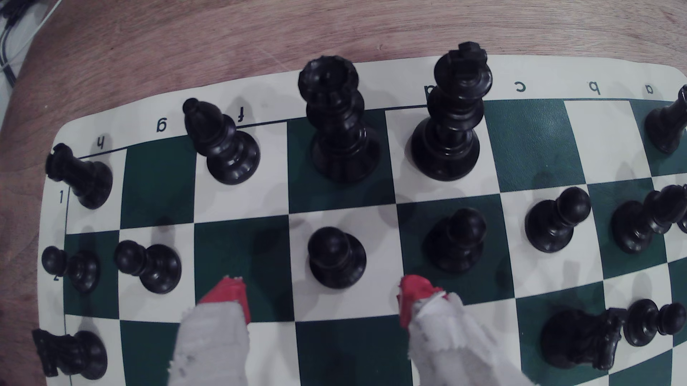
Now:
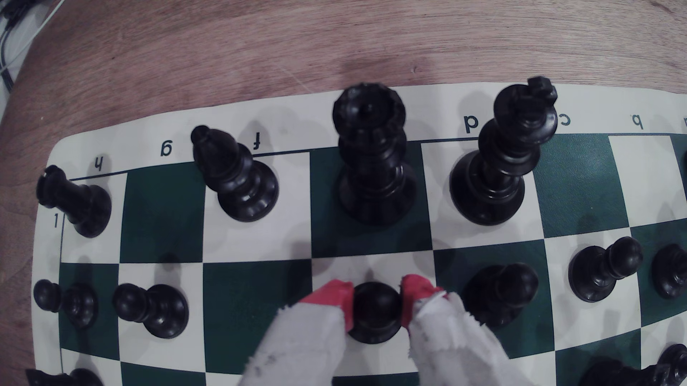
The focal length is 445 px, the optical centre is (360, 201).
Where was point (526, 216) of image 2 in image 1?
[482, 172]
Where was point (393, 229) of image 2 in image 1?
[360, 186]
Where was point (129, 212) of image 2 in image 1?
[129, 183]
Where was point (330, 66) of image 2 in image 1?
[306, 47]
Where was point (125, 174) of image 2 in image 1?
[124, 150]
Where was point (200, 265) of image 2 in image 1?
[191, 225]
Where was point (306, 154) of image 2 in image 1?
[284, 124]
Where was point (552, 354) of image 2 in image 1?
[512, 301]
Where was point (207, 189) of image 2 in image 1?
[198, 156]
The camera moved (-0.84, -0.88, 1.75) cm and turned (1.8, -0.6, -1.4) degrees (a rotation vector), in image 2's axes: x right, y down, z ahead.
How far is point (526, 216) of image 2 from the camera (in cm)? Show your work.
Same point in image 1: (482, 172)
Lens distortion: too large to triangulate
Depth by eye ≈ 13.3 cm
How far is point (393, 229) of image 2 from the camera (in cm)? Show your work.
Same point in image 1: (360, 186)
Lens distortion: small
Corrected for the turn = (360, 186) rotated by (-1.8, 0.6, 1.4) degrees = (365, 200)
Shift in y = 200 − 229 = -29 px
Pixels from centre = 200 − 201 = -1 px
Depth = (focal length × move down − pixels from centre × move ahead) / shift = (445 × (-0.88) − (-1) × 1.75) / (-29) = (-391.6 − (-1.75)) / (-29) = -389.85 / (-29) = 13.4 cm
